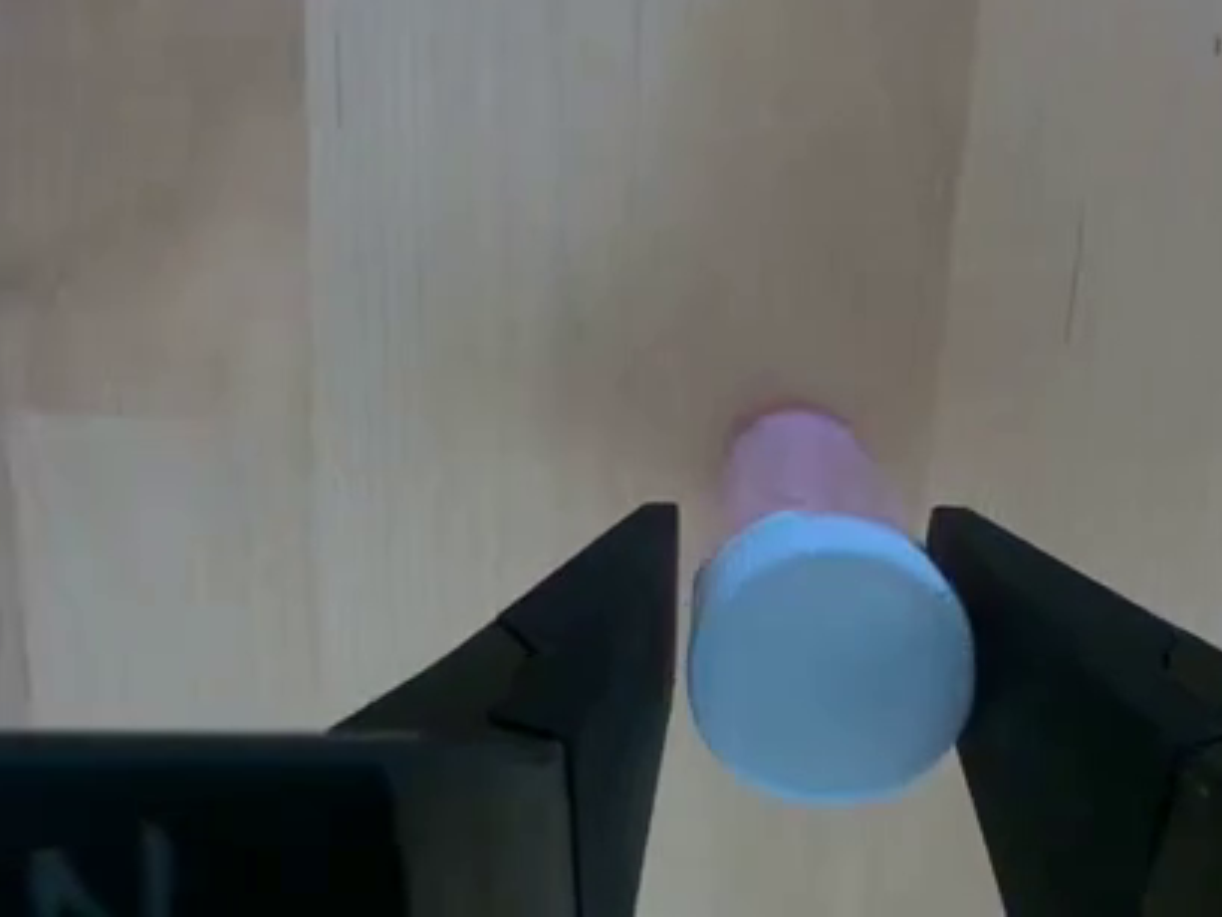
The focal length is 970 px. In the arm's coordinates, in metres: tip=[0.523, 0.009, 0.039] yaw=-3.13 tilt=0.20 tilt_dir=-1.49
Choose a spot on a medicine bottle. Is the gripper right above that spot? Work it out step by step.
Medicine bottle: pixel (832, 655)
Spot straight below the gripper: (808, 556)
Offset right in the image ≈ 0.000 m
Offset up in the image ≈ 0.000 m
Image right, in the arm's axes = (cos(yaw), sin(yaw)) = (cos(-3.13), sin(-3.13)) = (-1.000, -0.012)
Image up, in the arm's axes = (-sin(yaw), cos(yaw)) = (0.012, -1.000)
Move = offset right × image right + offset up × image up = 0.000 × (-1.000, -0.012) + 0.000 × (0.012, -1.000) = (0.000, 0.000) m
Goal = tip + move = (0.523, 0.009) + (0.000, 0.000) = (0.523, 0.009) m
Distance to move = √(0.000² + 0.000²) = 0.000 m
Lined up (within 0.02 m)? 0.000 < 0.02, so yes
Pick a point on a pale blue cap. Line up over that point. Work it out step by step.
Pale blue cap: pixel (718, 679)
Spot straight below the gripper: (808, 556)
Offset right in the image ≈ -0.010 m
Offset up in the image ≈ -0.002 m
Image right, in the arm's axes = (cos(yaw), sin(yaw)) = (cos(-3.13), sin(-3.13)) = (-1.000, -0.012)
Image up, in the arm's axes = (-sin(yaw), cos(yaw)) = (0.012, -1.000)
Move = offset right × image right + offset up × image up = -0.010 × (-1.000, -0.012) + (-0.002) × (0.012, -1.000) = (0.010, 0.002) m
Goal = tip + move = (0.523, 0.009) + (0.010, 0.002) = (0.533, 0.011) m
Distance to move = √(0.010² + 0.002²) = 0.010 m
Lined up to begin with (within 0.02 m)? 0.010 < 0.02, so yes
